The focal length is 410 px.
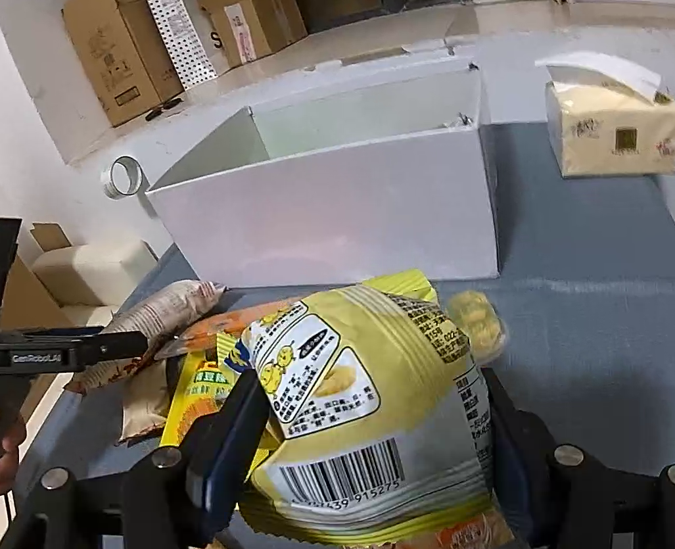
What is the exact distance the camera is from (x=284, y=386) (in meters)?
0.091

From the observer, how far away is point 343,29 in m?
0.795

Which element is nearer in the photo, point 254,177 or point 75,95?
point 254,177

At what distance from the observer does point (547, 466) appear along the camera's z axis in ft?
0.220

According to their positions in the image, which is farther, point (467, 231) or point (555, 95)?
point (555, 95)

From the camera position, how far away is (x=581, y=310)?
0.764 ft

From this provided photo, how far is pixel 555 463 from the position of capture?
66mm

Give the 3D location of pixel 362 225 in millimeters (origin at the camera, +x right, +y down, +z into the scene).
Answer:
(18, -34, 284)

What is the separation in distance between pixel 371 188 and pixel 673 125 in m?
0.298

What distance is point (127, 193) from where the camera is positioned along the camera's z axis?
74.1cm

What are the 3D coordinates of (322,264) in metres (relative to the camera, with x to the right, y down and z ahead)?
(-0.012, -0.008, 0.325)

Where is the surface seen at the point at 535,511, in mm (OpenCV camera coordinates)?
(35, 44, 58)

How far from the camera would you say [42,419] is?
2.281 feet

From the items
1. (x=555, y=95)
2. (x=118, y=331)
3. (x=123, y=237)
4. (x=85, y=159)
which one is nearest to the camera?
(x=118, y=331)

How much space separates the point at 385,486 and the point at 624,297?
0.237m

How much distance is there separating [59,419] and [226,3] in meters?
0.864

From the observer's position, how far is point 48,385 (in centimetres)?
77.4

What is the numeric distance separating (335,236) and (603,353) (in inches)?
8.00

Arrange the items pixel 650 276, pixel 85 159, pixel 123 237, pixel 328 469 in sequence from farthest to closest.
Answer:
pixel 123 237 → pixel 85 159 → pixel 650 276 → pixel 328 469

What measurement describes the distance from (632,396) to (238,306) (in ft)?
1.038

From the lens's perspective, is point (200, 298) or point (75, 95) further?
point (75, 95)

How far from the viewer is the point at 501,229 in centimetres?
31.9

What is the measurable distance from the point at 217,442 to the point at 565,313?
0.238 metres
